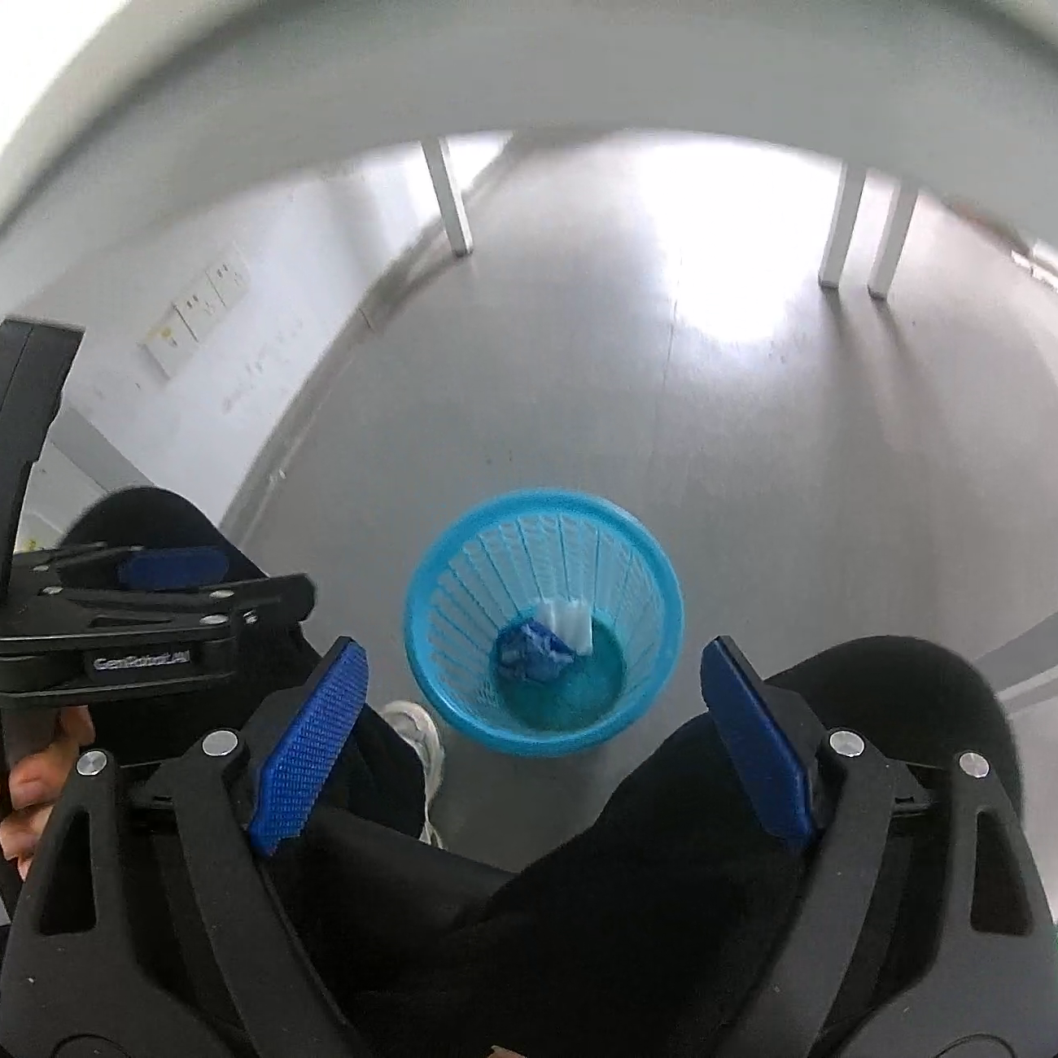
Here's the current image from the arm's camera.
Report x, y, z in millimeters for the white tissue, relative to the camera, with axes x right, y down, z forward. 44, 136, 669
